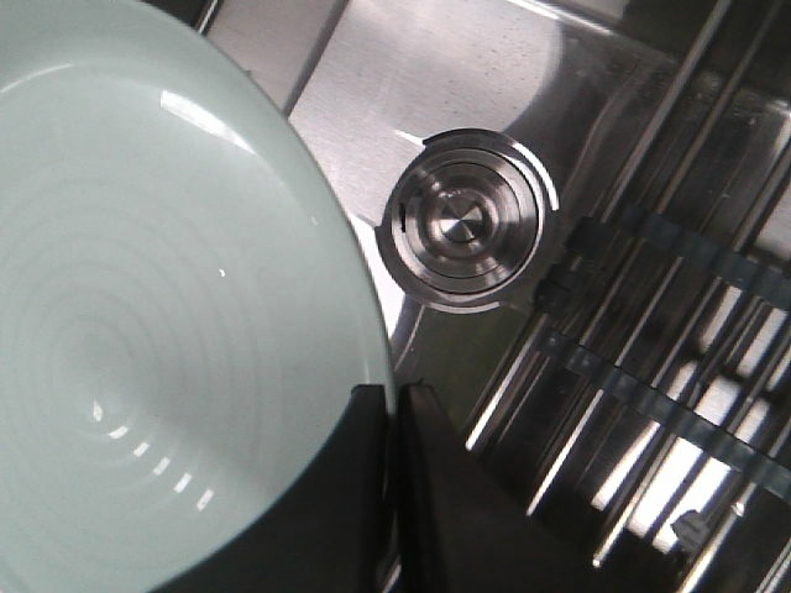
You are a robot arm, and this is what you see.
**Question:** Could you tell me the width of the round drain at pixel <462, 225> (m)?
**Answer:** 0.113

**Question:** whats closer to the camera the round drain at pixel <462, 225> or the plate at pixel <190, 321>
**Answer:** plate

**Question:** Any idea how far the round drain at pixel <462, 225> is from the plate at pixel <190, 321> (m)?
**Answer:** 0.312

